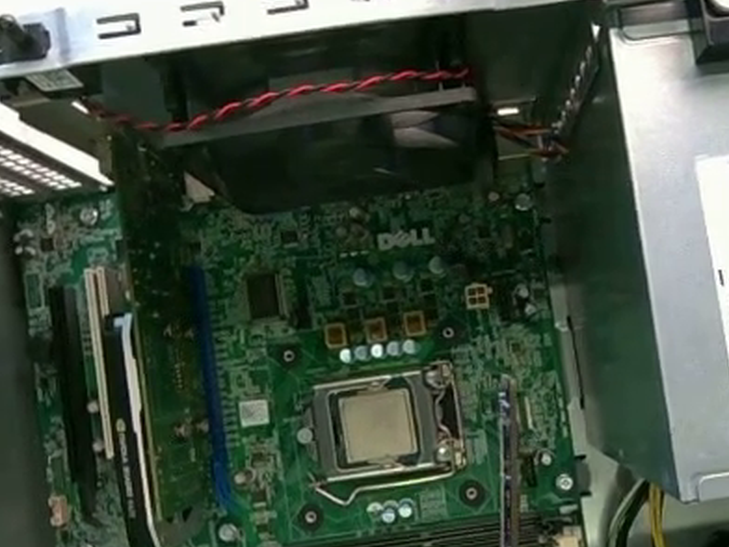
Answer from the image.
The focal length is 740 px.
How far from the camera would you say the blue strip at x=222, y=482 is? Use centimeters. That's 32.6 cm.
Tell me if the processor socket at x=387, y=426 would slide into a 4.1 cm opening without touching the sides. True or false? false
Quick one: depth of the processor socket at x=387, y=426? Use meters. 0.336 m.
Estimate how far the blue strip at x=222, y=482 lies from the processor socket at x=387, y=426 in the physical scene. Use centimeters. 7.7 cm or so.
